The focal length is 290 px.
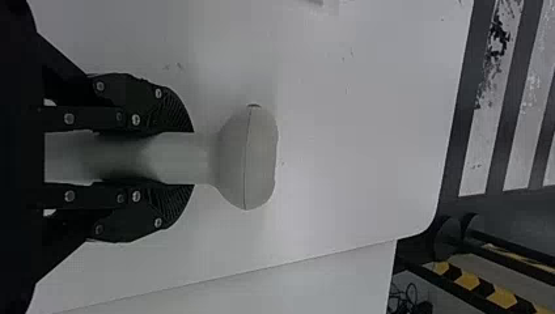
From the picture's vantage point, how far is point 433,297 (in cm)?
194.7

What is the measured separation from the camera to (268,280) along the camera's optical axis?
1.095 ft

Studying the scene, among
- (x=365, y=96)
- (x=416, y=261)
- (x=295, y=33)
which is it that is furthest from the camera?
(x=416, y=261)

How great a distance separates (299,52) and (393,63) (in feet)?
0.428

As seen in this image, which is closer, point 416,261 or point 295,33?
point 295,33

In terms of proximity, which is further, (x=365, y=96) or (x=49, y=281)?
(x=365, y=96)

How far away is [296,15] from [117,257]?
0.241 meters

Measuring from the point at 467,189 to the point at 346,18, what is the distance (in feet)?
7.342

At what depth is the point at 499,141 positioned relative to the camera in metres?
2.208

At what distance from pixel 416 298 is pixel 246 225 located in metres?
2.120

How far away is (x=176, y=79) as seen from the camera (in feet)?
0.673

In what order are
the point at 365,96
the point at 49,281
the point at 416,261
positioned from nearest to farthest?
the point at 49,281, the point at 365,96, the point at 416,261

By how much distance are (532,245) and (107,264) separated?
4105 mm

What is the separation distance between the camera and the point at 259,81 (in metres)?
0.241

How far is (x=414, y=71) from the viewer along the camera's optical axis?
0.344m

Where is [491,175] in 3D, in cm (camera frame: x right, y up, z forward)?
(166.2, -16.0, 223.5)

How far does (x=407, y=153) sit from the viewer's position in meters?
0.364

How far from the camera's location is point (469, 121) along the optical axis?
1907mm

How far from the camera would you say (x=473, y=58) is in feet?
5.911

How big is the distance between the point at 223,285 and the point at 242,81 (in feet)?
0.697

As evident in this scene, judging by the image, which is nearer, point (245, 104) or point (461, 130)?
point (245, 104)

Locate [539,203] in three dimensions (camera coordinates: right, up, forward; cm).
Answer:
(269.6, -49.9, 294.8)

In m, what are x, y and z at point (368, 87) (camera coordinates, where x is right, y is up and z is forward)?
(0.094, 0.075, 0.308)
